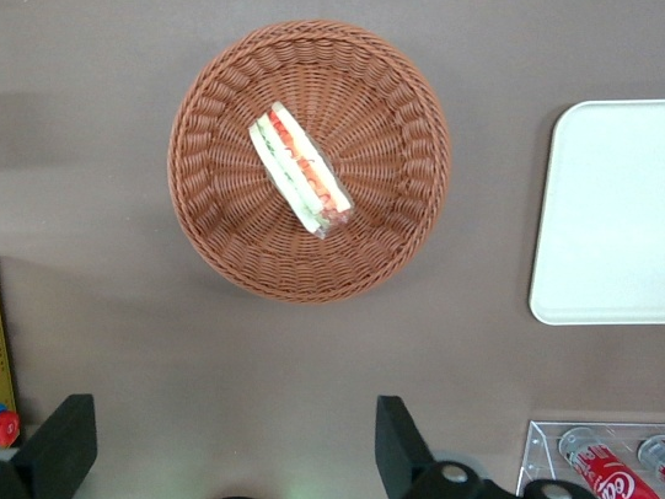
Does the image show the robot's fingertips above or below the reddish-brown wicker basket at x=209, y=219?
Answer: below
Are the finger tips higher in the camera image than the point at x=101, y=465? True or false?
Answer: true
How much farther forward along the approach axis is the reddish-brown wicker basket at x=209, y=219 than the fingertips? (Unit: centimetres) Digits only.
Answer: 38.5
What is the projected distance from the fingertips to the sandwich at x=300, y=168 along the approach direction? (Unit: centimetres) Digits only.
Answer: 30.9
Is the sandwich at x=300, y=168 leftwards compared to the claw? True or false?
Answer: false
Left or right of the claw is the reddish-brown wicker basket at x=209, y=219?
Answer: left
